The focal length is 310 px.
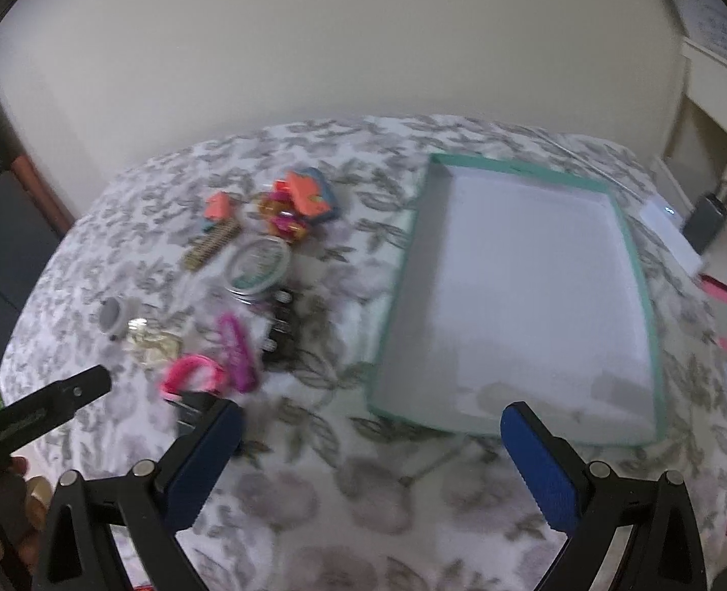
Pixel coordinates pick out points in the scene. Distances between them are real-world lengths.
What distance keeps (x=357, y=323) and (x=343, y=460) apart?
0.111 metres

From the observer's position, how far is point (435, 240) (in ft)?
0.964

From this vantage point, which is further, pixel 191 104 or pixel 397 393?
pixel 191 104

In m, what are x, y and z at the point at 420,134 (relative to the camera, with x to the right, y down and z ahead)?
(0.084, -0.245, 0.425)

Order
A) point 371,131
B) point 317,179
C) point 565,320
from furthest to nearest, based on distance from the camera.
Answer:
point 371,131 > point 317,179 > point 565,320

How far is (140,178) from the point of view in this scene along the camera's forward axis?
577 millimetres

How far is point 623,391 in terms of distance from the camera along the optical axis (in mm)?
179

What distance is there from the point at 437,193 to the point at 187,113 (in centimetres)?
61.6

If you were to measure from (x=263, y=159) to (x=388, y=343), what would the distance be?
38.2cm

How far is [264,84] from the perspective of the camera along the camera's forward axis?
1.593 feet

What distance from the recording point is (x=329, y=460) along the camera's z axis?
19.9 cm

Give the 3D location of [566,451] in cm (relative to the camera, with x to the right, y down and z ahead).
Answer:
(5.8, 4.4, 6.7)

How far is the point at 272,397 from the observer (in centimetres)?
23.3

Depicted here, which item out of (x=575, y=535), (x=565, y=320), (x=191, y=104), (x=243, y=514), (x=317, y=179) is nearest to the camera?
(x=575, y=535)

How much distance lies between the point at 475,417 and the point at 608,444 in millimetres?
110

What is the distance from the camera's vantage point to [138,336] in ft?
0.779

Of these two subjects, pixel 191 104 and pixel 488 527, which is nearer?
pixel 488 527

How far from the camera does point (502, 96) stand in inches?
16.15

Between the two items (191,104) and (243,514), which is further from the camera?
(191,104)

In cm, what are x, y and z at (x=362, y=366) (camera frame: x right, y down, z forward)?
(-0.1, 5.5, 23.7)

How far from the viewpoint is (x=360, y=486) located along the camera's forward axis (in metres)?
0.184

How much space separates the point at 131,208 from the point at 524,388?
0.701m

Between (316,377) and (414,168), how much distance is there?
28.2 centimetres
